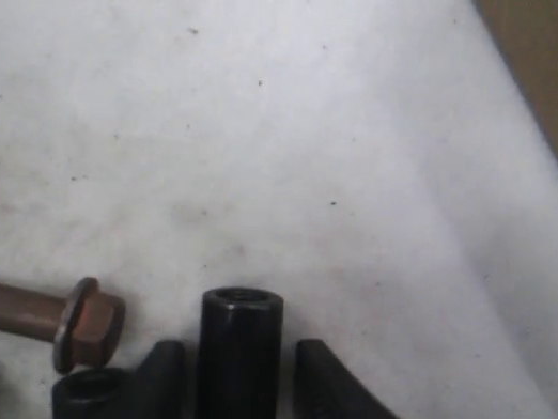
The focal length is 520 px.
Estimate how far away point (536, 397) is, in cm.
12.8
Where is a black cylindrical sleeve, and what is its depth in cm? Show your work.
Location: (238, 386)
Opposite edges: (195, 373), (278, 378)
Apparent span = √((278 − 195)² + (378 − 373)²) = 83 px
Actual span ≈ 1.7 cm
Distance from the camera = focal length × actual span ÷ apparent span = 520 × 1.7 ÷ 83 = 10.7 cm
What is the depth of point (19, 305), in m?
0.11
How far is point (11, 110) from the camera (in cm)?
11.3
